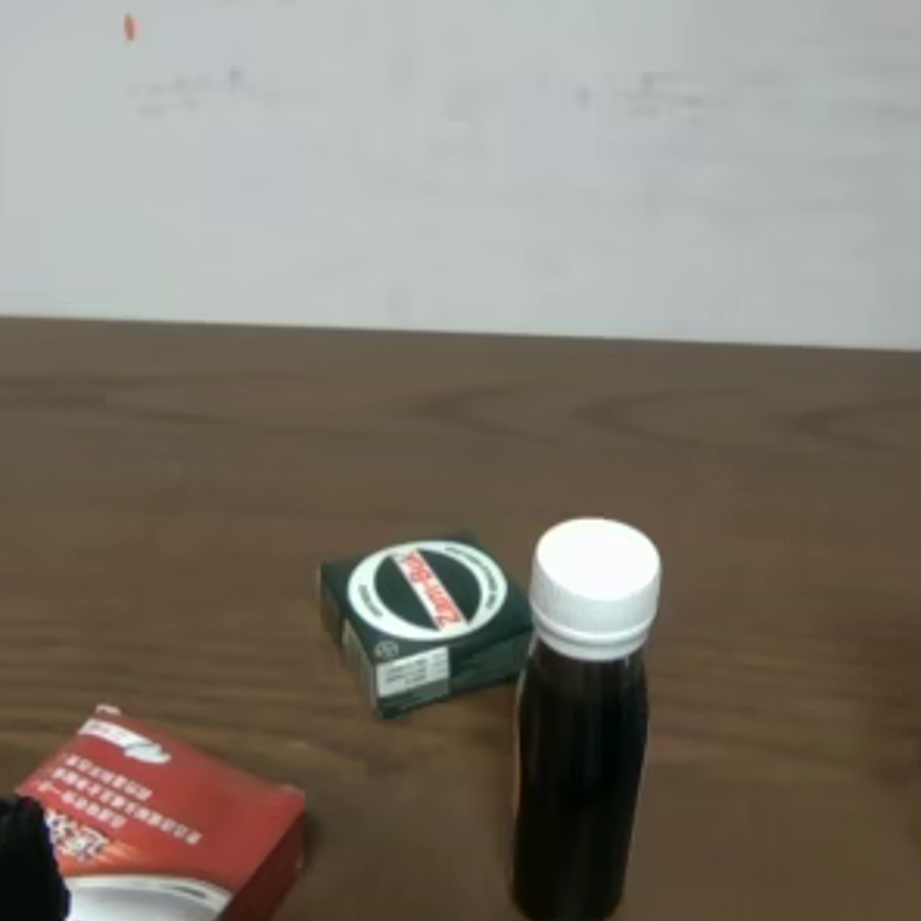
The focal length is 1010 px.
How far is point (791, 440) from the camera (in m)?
0.523
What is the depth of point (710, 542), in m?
0.439
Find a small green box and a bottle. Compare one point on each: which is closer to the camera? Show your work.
Small green box: at (424, 605), depth ≈ 35.1 cm
Bottle: at (598, 570), depth ≈ 22.9 cm
Compare the depths: 22.9 < 35.1
Answer: bottle
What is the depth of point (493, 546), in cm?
43.2
